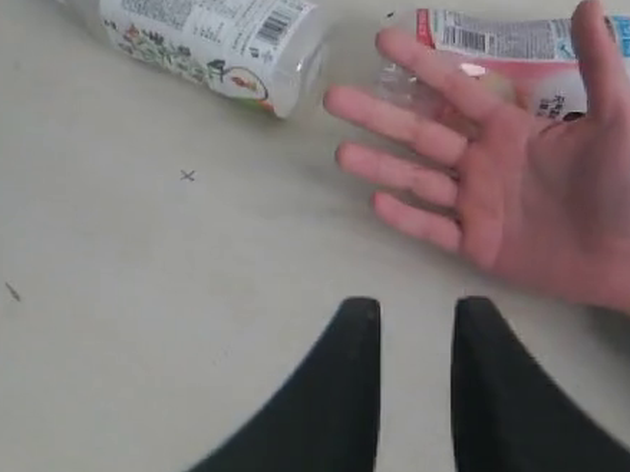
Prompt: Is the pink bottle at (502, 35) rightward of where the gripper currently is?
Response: yes

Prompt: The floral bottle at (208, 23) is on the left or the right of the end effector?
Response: left

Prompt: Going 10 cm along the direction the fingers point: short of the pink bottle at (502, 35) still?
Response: yes

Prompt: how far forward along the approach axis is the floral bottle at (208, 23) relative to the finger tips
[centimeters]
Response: 29.1 cm

